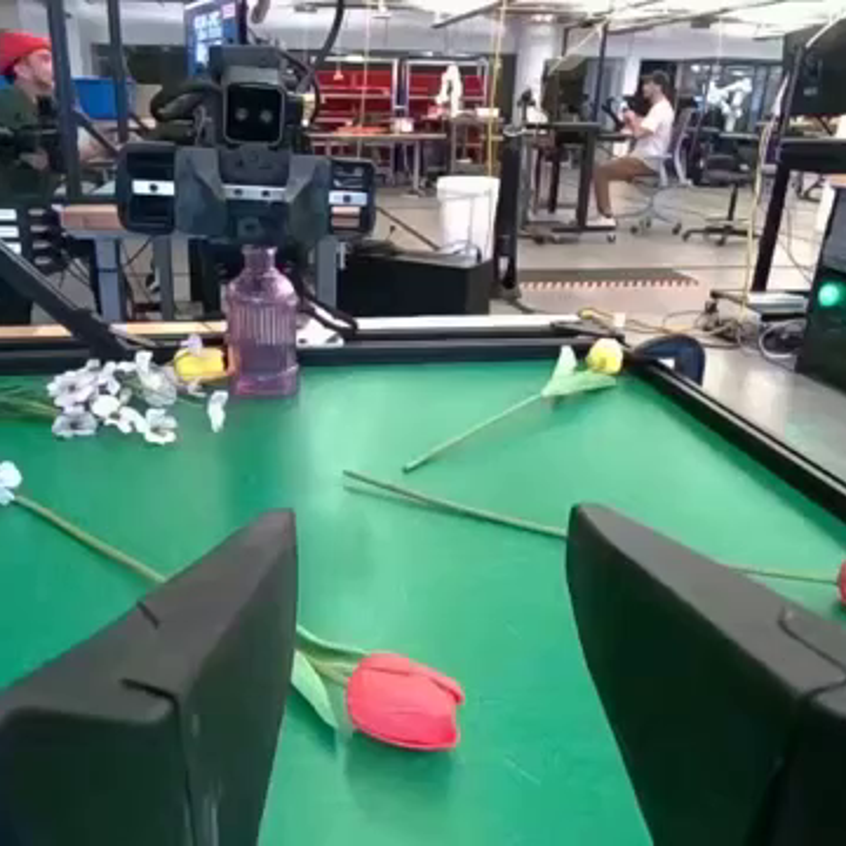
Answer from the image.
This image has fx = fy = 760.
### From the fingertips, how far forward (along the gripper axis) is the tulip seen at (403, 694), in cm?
14.6

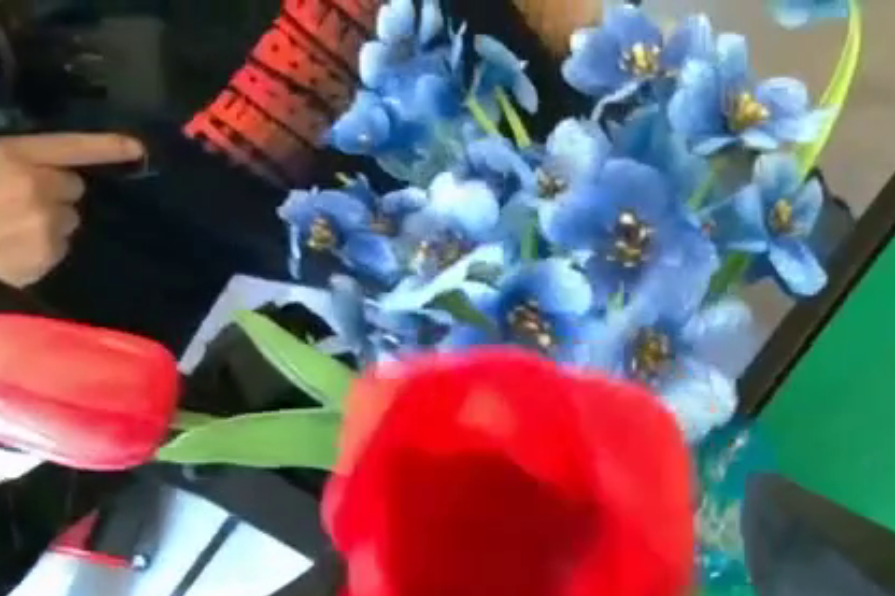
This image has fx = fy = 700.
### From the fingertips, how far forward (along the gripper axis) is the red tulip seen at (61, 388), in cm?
4.9

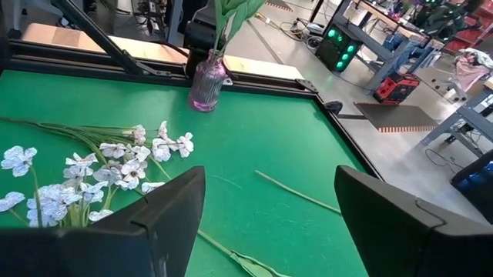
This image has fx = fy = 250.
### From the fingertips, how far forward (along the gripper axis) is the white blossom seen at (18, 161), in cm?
15.6

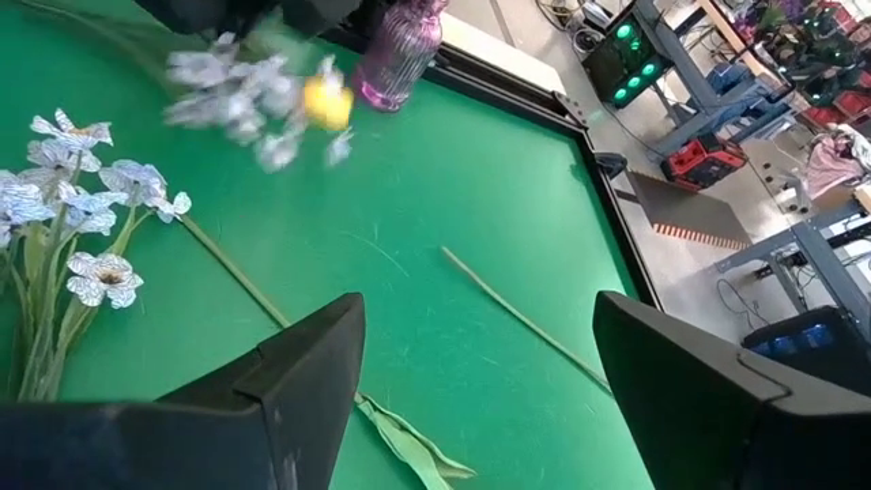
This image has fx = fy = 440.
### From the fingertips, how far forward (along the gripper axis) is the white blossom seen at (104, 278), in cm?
11.6

